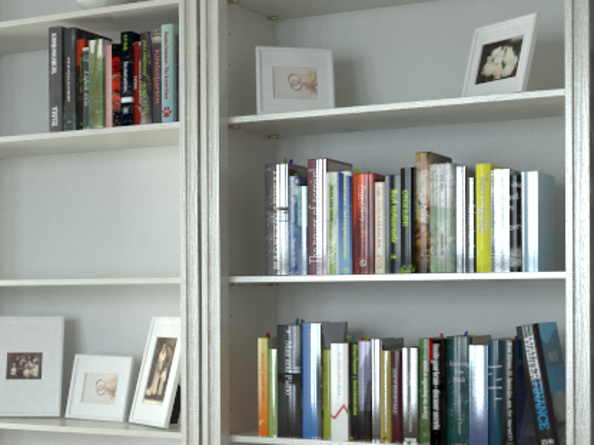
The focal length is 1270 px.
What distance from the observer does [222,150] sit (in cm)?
324

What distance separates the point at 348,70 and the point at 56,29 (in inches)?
31.9

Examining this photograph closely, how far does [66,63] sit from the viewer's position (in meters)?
3.49

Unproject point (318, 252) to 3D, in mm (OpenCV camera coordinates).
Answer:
(52, 76, 3190)

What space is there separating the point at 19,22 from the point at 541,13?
4.65 ft

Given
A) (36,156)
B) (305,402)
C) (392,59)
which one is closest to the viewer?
(305,402)

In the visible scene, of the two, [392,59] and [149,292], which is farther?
[149,292]

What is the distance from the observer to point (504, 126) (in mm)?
3315

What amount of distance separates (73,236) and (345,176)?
3.50ft

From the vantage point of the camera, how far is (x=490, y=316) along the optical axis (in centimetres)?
330

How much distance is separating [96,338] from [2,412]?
36 cm

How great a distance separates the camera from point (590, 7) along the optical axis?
2875 millimetres

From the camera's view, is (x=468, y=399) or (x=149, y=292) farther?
(x=149, y=292)

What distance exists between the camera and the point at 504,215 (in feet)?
9.87

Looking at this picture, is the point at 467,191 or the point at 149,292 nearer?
the point at 467,191

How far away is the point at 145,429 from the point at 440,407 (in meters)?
0.82

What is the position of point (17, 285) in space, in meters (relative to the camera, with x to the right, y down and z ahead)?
(-0.79, 0.18, 3.56)

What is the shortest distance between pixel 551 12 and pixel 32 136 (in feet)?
4.66

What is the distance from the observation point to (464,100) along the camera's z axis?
302 centimetres

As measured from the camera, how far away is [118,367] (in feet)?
11.9

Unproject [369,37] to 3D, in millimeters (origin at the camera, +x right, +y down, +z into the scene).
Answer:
(192, -493, 3481)

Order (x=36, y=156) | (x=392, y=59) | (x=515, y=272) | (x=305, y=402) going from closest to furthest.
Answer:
(x=515, y=272) < (x=305, y=402) < (x=392, y=59) < (x=36, y=156)

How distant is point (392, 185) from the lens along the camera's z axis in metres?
3.12
